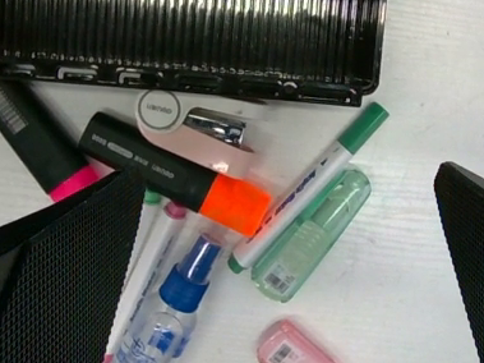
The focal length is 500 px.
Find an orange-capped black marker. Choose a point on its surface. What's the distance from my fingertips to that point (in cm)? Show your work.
Where the fingertips would meet: at (289, 168), depth: about 14.9 cm
Orange-capped black marker: at (175, 174), depth: about 26.3 cm
Ahead = object depth - fingertip depth = 26.3 - 14.9 = 11.4 cm
Right of the fingertips: about -6.1 cm
Down from the fingertips: about 1.7 cm
Total distance = sqrt(ahead^2 + right^2 + down^2) = sqrt(11.4^2 + (-6.1)^2 + 1.7^2) = 13.0 cm
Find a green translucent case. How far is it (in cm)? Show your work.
Position in the image: (312, 234)
Opposite edges: (262, 292), (366, 177)
Size in pixels = sqrt((366 - 262)^2 + (292 - 177)^2) = 155 px
Actual size: about 8.5 cm
Depth = focal length * actual size / size in pixels = 500 * 8.5 / 155 = 27.4 cm
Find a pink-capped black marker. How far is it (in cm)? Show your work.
Position in the image: (28, 138)
Opposite edges: (11, 145), (51, 115)
Size in pixels = sqrt((51 - 11)^2 + (145 - 115)^2) = 50 px
Actual size: about 2.5 cm
Depth = focal length * actual size / size in pixels = 500 * 2.5 / 50 = 25.0 cm
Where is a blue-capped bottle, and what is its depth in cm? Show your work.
Position in the image: (162, 330)
Opposite edges: (135, 313), (188, 341)
Size in pixels = sqrt((188 - 135)^2 + (341 - 313)^2) = 60 px
Actual size: about 3.3 cm
Depth = focal length * actual size / size in pixels = 500 * 3.3 / 60 = 27.5 cm
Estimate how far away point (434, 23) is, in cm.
28.0
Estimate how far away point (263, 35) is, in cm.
26.7
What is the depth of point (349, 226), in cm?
28.7
